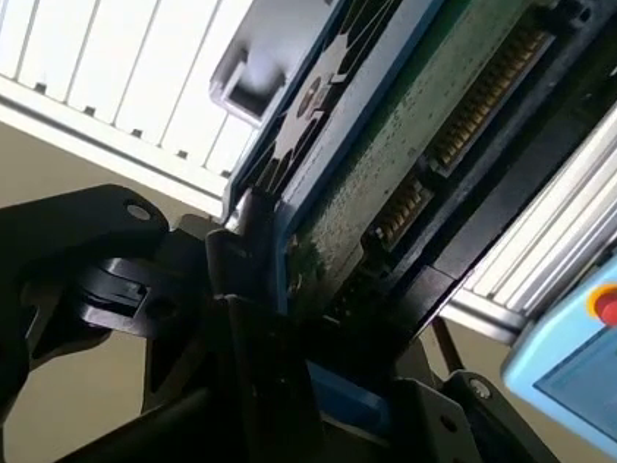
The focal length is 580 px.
<question>Please identify which of the surface at 584,277 and the surface at 537,454 is nearest the camera.</question>
<answer>surface at 537,454</answer>
<question>Next: the surface at 453,3 or the surface at 280,359, which is closer to the camera?</question>
<answer>surface at 280,359</answer>
<question>whats closer to the camera the surface at 485,189 or the surface at 21,158</question>
<answer>surface at 485,189</answer>
<question>Depth of the surface at 392,274 from the viewer in millimeters?</question>
<answer>110</answer>
<question>dist the surface at 392,274 to the surface at 537,454 in millimeters?</question>
<answer>42</answer>
